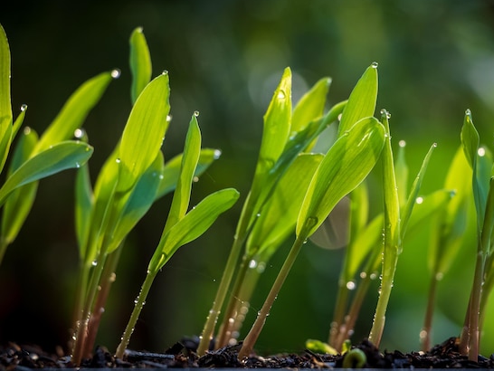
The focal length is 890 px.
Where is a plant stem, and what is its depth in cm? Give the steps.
Pixel: (270, 299)
Edges: (241, 359), (306, 226)
Size in the image = √((306 - 241)² + (359 - 226)²) = 148 px
Actual size ≈ 4.4 cm
Depth = focal length × actual size / size in the image = 890 × 4.4 / 148 = 26.5 cm
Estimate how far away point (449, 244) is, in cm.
32.0
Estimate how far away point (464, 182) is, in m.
0.311
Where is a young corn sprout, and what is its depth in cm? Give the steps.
Pixel: (123, 194)
Edges: (74, 362), (164, 71)
Size in the image = √((164 - 74)² + (362 - 71)²) = 305 px
Actual size ≈ 9.4 cm
Depth = focal length × actual size / size in the image = 890 × 9.4 / 305 = 27.4 cm
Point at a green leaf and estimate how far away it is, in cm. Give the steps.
Pixel: (340, 172)
Edges: (297, 234), (377, 120)
Size in the image = √((377 - 297)² + (234 - 120)²) = 139 px
Actual size ≈ 4.0 cm
Depth = focal length × actual size / size in the image = 890 × 4.0 / 139 = 25.6 cm
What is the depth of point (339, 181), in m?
0.257
